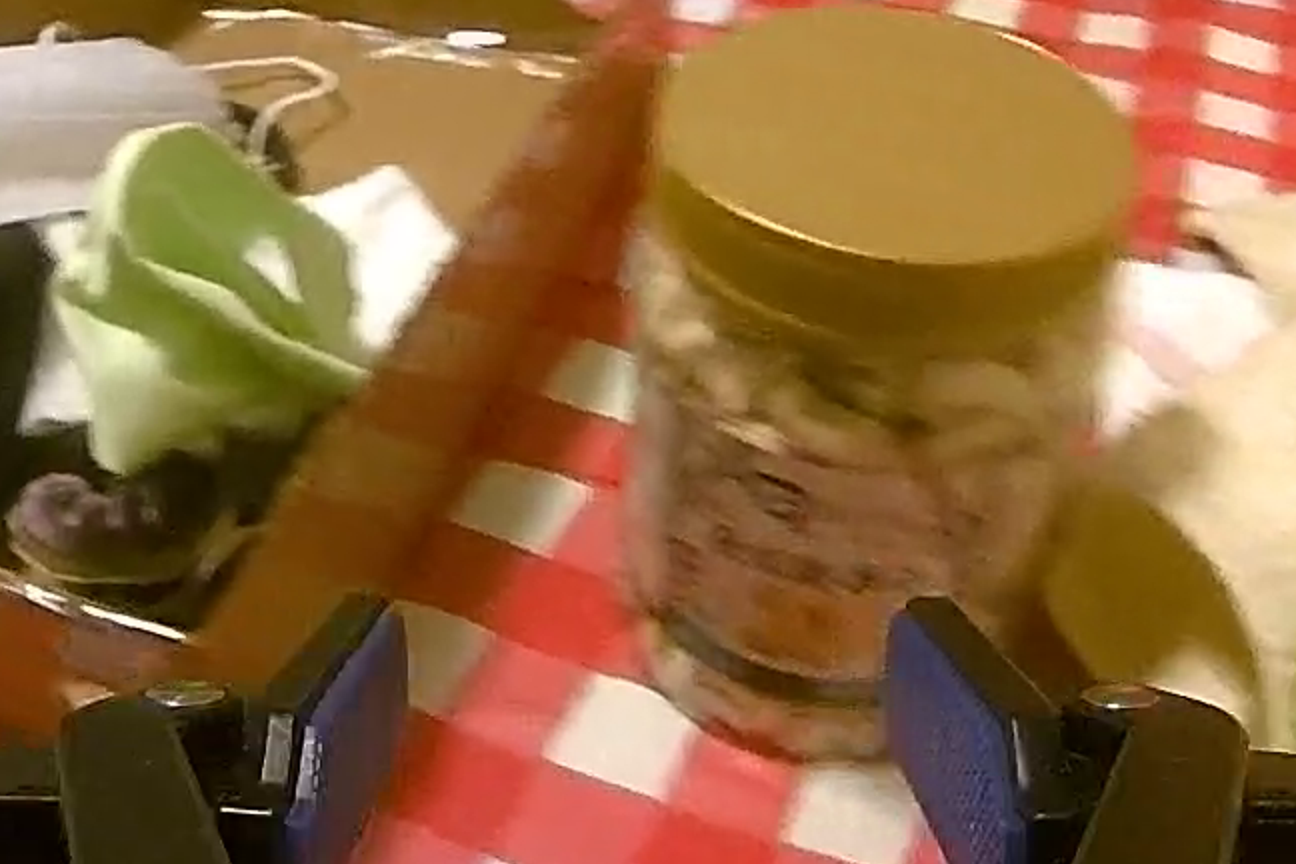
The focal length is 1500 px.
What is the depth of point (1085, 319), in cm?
26.6
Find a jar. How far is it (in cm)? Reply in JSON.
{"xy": [883, 371], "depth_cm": 26.2}
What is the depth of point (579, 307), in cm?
45.0
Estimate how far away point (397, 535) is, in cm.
35.6
